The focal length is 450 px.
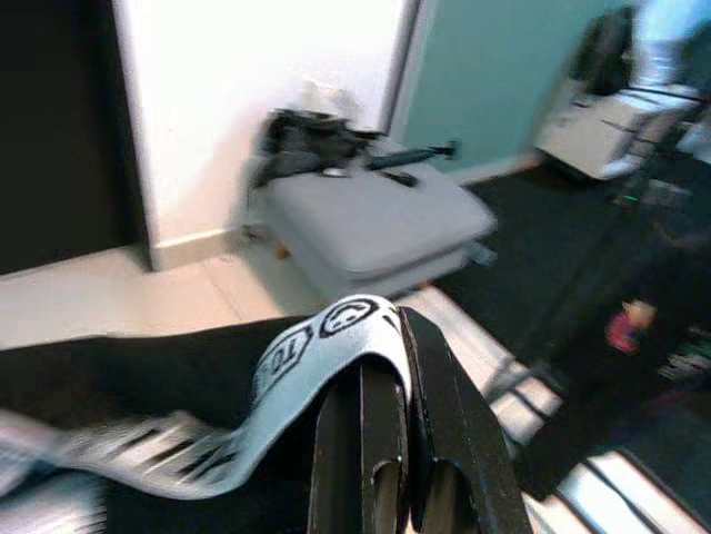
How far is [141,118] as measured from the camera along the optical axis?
3.335 ft

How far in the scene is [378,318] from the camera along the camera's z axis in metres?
0.09

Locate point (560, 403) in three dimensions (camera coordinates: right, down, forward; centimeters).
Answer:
(37.5, 26.8, 81.6)

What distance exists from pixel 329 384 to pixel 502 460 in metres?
0.03

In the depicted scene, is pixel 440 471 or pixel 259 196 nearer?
pixel 440 471

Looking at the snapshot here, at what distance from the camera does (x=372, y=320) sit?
8.7cm

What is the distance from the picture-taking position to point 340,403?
71 mm

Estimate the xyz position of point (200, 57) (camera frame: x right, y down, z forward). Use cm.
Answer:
(-35.2, -45.2, 101.1)

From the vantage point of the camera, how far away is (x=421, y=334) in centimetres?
8.6

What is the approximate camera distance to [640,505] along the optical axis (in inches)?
38.91

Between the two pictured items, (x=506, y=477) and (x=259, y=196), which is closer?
(x=506, y=477)

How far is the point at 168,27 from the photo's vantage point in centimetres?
94.9

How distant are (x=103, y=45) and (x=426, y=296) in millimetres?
1042

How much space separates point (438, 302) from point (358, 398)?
52.97 inches

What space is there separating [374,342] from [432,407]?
0.01 m

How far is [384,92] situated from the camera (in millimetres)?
1371

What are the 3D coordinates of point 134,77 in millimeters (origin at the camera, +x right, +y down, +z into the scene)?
(-478, -389, 966)

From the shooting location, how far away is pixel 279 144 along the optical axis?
115.6cm

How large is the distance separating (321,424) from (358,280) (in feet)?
3.11
